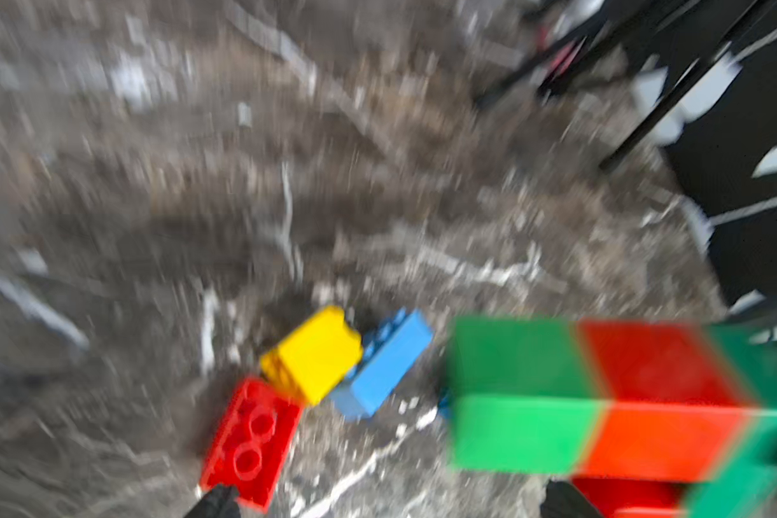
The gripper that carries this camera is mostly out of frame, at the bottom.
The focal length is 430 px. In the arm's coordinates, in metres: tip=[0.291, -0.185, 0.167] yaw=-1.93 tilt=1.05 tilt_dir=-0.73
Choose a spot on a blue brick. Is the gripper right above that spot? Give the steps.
Blue brick: pixel (401, 337)
Spot straight below the gripper: (222, 496)
Gap right in the picture ~ 0.082 m
Gap up in the picture ~ 0.079 m
Picture right, in the arm's axes = (cos(yaw), sin(yaw)) = (cos(-1.93), sin(-1.93)) = (-0.352, -0.936)
Picture up, in the arm's axes = (-sin(yaw), cos(yaw)) = (0.936, -0.352)
Move = gap right * picture right + gap up * picture up = 0.082 * (-0.352, -0.936) + 0.079 * (0.936, -0.352) = (0.045, -0.105) m
New position = tip + move = (0.291, -0.185) + (0.045, -0.105) = (0.336, -0.290) m
Distance to move = sqrt(0.045**2 + (-0.105)**2) = 0.114 m
Lined up (within 0.02 m)? 0.114 >= 0.02, so no
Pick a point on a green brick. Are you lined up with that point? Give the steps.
Green brick: pixel (529, 406)
Spot straight below the gripper: (222, 496)
Gap right in the picture ~ 0.038 m
Gap up in the picture ~ 0.021 m
Picture right, in the arm's axes = (cos(yaw), sin(yaw)) = (cos(-1.93), sin(-1.93)) = (-0.352, -0.936)
Picture up, in the arm's axes = (-sin(yaw), cos(yaw)) = (0.936, -0.352)
Move = gap right * picture right + gap up * picture up = 0.038 * (-0.352, -0.936) + 0.021 * (0.936, -0.352) = (0.006, -0.043) m
New position = tip + move = (0.291, -0.185) + (0.006, -0.043) = (0.297, -0.228) m
Distance to move = sqrt(0.006**2 + (-0.043)**2) = 0.043 m
Lined up (within 0.02 m)? 0.043 >= 0.02, so no
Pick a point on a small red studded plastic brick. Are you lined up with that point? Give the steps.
Small red studded plastic brick: pixel (252, 440)
Spot straight below the gripper: (222, 496)
Gap right in the picture ~ 0.006 m
Gap up in the picture ~ 0.023 m
Picture right, in the arm's axes = (cos(yaw), sin(yaw)) = (cos(-1.93), sin(-1.93)) = (-0.352, -0.936)
Picture up, in the arm's axes = (-sin(yaw), cos(yaw)) = (0.936, -0.352)
Move = gap right * picture right + gap up * picture up = 0.006 * (-0.352, -0.936) + 0.023 * (0.936, -0.352) = (0.019, -0.014) m
New position = tip + move = (0.291, -0.185) + (0.019, -0.014) = (0.310, -0.199) m
Distance to move = sqrt(0.019**2 + (-0.014)**2) = 0.024 m
Lined up (within 0.02 m)? 0.024 >= 0.02, so no
